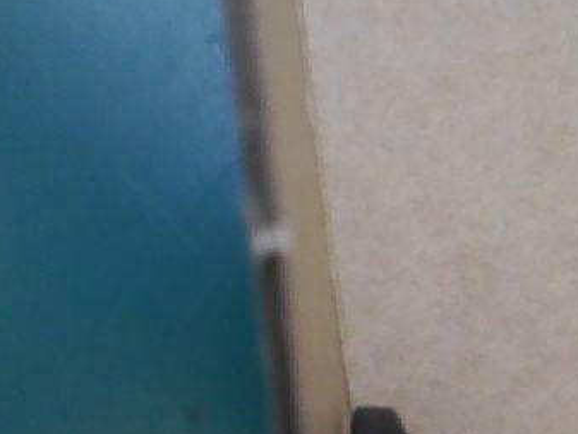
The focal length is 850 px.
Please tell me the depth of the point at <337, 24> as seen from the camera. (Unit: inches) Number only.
8.4
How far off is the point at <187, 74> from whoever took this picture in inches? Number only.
8.4
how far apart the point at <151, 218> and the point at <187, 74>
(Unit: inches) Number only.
1.5
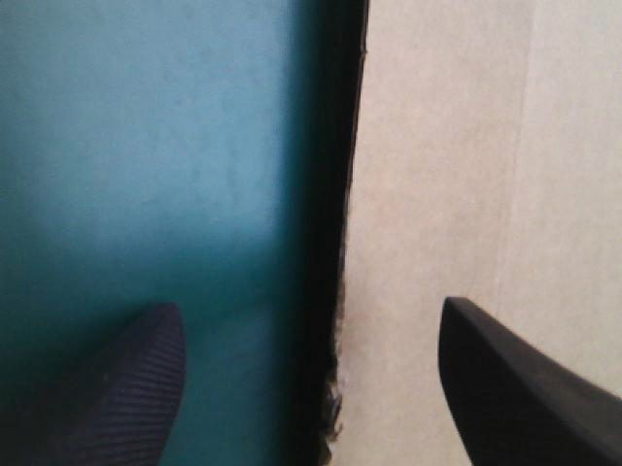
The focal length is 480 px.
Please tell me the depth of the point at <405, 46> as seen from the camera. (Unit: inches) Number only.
5.8
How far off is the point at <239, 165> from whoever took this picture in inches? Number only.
5.2
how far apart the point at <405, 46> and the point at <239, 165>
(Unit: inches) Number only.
2.5
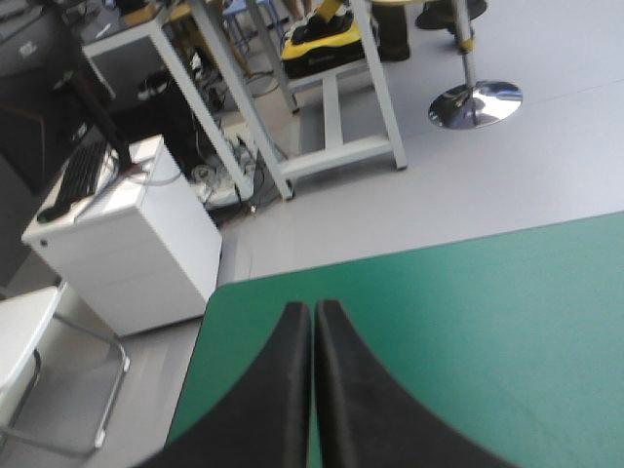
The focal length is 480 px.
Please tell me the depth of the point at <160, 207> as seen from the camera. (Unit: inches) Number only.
66.5
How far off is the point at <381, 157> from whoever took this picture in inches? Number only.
88.4
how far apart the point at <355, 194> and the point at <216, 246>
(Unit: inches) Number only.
25.1
